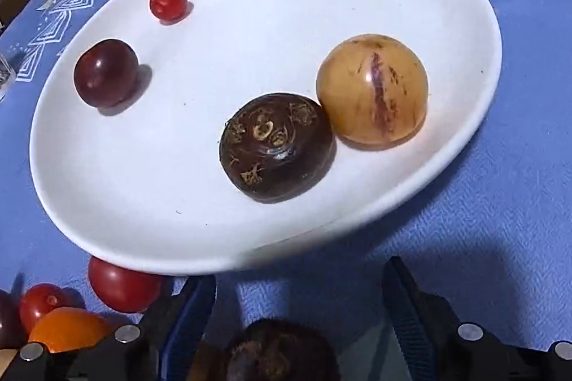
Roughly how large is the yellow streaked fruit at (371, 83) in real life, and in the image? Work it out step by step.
Actual span ≈ 4.5 cm
Edge pixels: (350, 38), (400, 144)
Span in pixels = √((400 − 350)² + (144 − 38)²) = 117 px
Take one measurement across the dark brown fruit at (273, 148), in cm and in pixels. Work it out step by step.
Actual span ≈ 4.3 cm
Edge pixels: (225, 172), (328, 121)
Span in pixels = √((328 − 225)² + (172 − 121)²) = 115 px
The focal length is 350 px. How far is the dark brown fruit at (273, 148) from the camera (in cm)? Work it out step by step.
Depth = focal length × actual span / span in pixels = 350 × 4.3 / 115 = 13.1 cm
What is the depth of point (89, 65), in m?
0.165
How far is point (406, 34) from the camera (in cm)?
17.0
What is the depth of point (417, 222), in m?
0.133
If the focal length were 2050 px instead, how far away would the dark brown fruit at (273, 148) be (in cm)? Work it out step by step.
Depth = focal length × actual span / span in pixels = 2050 × 4.3 / 115 = 76.7 cm
